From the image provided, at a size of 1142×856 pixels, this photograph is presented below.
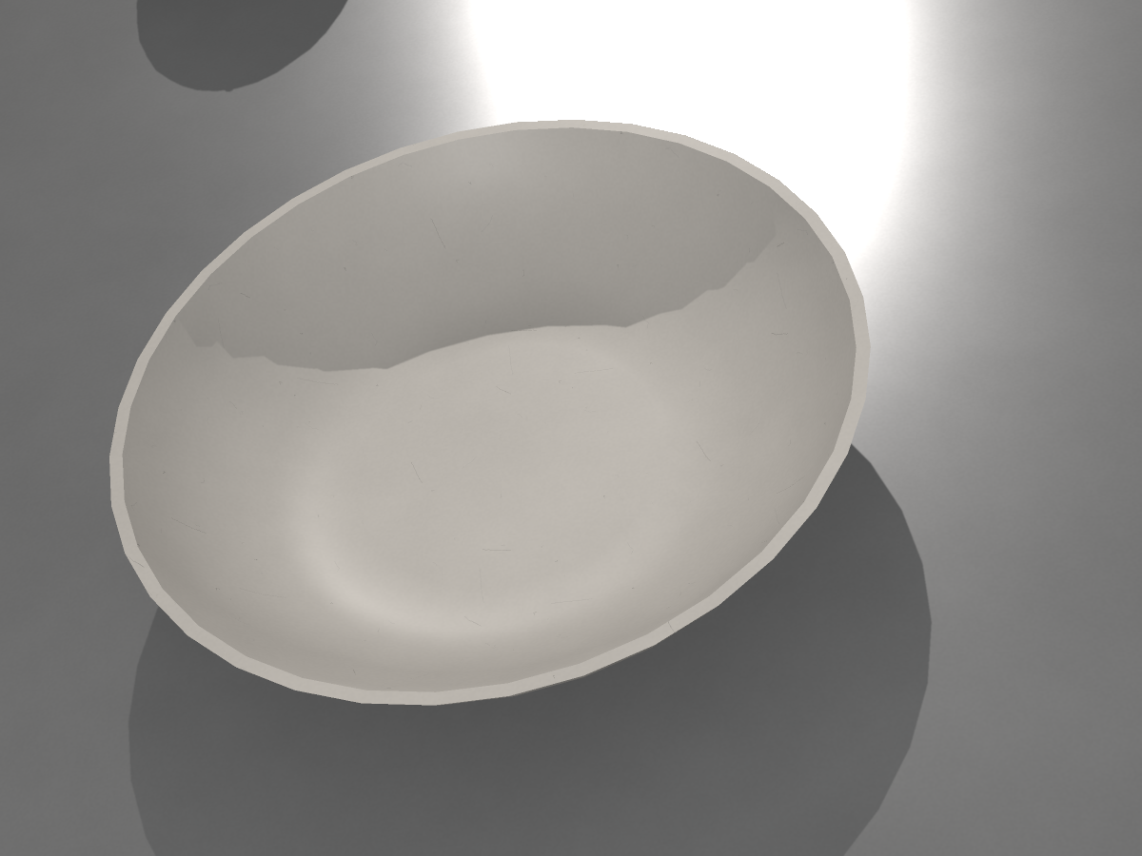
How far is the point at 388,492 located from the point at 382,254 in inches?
2.65

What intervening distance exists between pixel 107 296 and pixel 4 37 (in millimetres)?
133

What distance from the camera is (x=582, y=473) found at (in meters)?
0.465

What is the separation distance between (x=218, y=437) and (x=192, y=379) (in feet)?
0.051

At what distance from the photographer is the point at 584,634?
42.7cm

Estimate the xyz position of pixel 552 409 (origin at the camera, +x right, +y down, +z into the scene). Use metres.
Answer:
(-0.004, -0.004, 0.480)

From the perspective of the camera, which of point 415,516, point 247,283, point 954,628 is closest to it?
point 954,628

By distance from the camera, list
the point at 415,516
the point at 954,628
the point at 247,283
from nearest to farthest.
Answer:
the point at 954,628 → the point at 415,516 → the point at 247,283

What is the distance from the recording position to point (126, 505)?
44.8 centimetres

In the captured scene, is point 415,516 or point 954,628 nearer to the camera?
point 954,628

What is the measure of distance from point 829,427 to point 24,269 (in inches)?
9.50

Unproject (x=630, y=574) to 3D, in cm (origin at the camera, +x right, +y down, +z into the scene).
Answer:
(1.3, 3.1, 44.3)

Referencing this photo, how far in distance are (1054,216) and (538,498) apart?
0.468 feet

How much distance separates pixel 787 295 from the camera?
46.7cm

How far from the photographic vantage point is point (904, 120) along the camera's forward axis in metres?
0.526

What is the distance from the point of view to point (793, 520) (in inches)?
16.08

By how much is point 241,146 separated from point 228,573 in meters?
0.166

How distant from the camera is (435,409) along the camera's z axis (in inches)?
19.18

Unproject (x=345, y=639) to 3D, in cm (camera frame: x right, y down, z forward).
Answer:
(-4.8, 4.5, 43.9)

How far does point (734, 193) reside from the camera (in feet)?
1.579

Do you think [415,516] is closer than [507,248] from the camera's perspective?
Yes

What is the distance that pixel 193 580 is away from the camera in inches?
17.39
